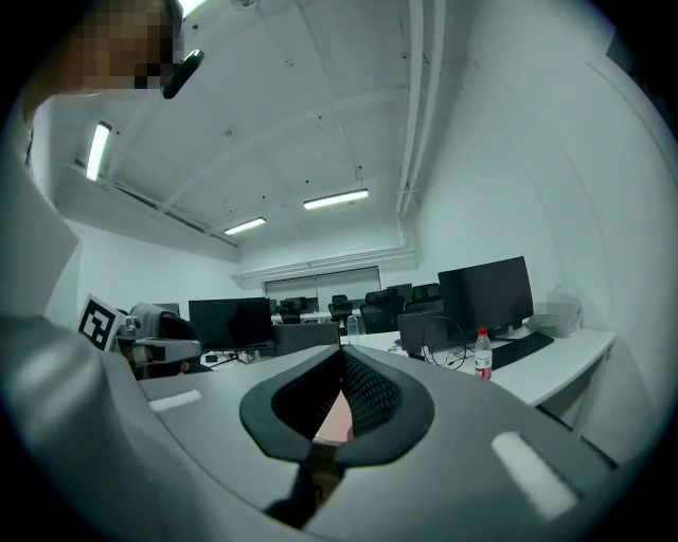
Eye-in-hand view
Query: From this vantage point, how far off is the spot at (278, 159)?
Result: 2.33 meters
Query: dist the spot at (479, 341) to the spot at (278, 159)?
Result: 3.25 meters
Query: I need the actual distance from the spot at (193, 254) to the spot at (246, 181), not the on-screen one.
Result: 2.43 meters
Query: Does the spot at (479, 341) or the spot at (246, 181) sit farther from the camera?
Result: the spot at (246, 181)
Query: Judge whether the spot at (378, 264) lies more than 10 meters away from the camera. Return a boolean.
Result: false
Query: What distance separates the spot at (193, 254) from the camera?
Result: 3.20 meters
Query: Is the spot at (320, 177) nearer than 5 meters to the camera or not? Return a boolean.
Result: true
